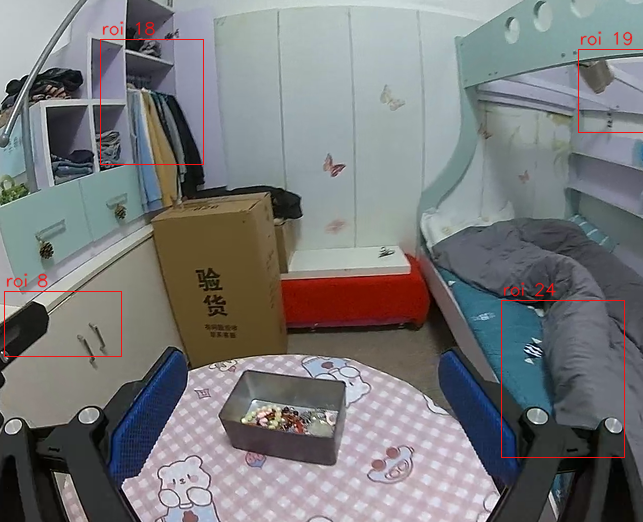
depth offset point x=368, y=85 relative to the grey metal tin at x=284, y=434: 1.20m
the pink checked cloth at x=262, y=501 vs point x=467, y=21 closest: the pink checked cloth at x=262, y=501
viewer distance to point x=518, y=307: 1.07m
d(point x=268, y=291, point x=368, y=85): 1.20m
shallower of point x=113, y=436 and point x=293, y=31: point x=113, y=436
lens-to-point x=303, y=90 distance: 1.54m
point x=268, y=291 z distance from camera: 1.24m
